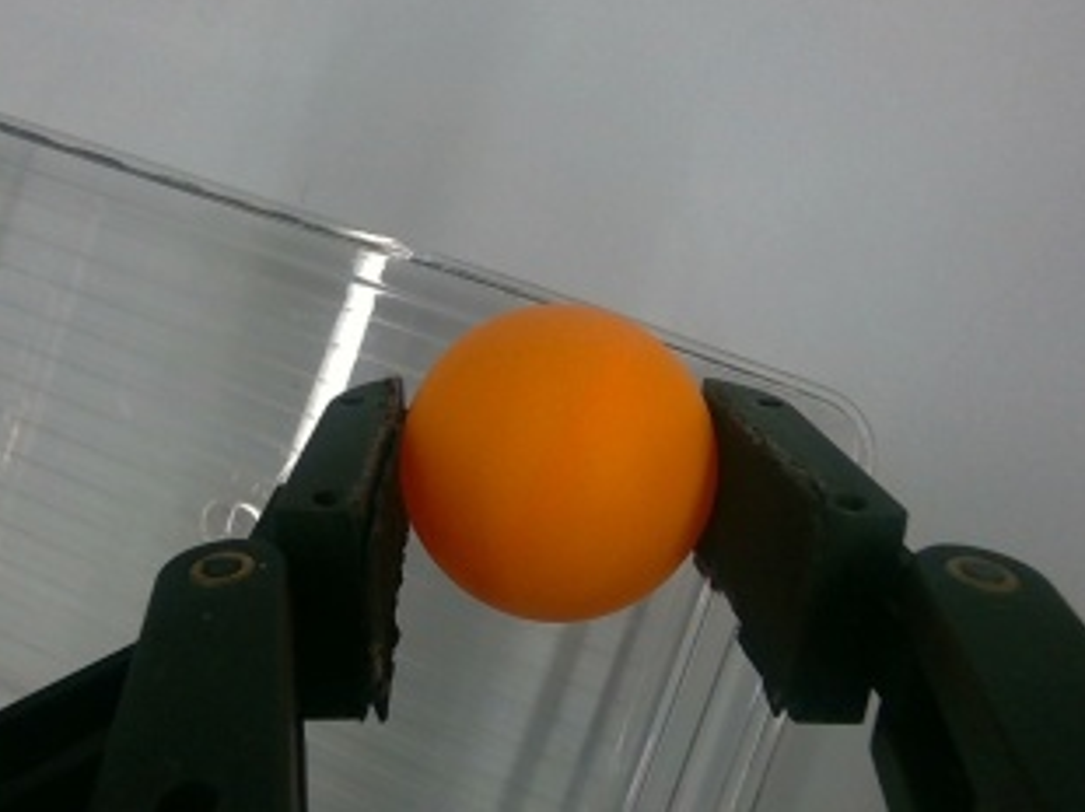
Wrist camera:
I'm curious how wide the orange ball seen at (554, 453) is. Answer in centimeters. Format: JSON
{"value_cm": 3.4}

